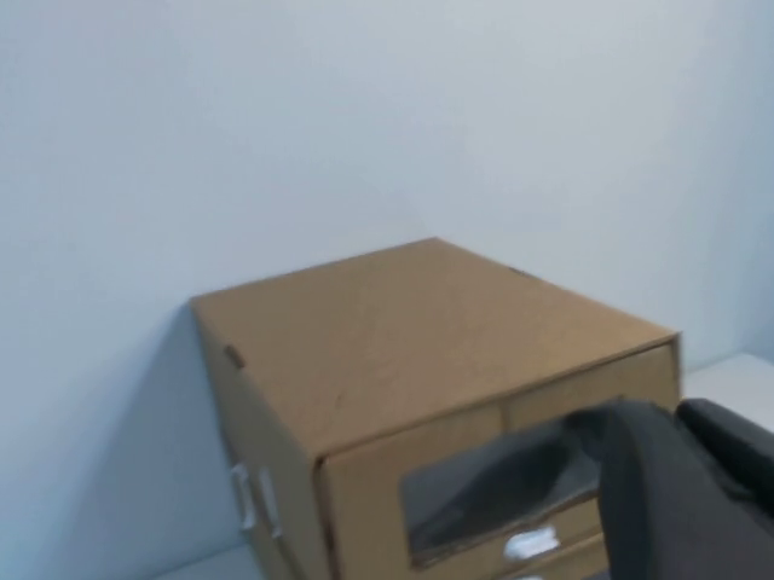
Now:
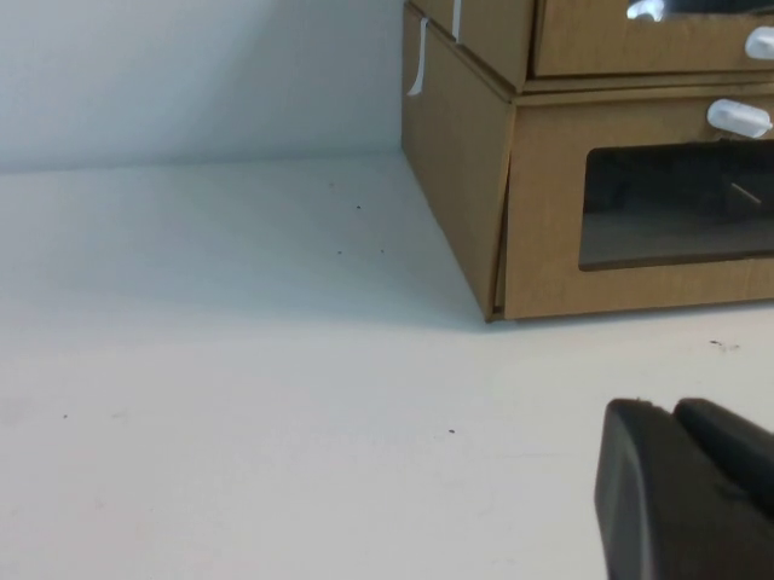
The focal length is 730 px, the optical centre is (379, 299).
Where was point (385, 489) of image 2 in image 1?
out of view
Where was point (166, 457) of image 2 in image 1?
out of view
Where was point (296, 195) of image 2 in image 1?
out of view
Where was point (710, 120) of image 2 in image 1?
out of view
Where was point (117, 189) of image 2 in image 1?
out of view
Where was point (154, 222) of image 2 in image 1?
out of view
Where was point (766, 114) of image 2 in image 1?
out of view
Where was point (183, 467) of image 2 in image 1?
out of view
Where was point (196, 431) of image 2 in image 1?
out of view
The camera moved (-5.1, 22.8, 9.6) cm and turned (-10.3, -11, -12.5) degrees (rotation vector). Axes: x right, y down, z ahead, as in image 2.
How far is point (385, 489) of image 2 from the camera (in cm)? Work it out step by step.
Match in image 1: out of view, so can't triangulate
Estimated depth: about 32.0 cm
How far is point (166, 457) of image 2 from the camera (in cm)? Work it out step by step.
Match in image 1: out of view, so can't triangulate
Estimated depth: about 33.7 cm
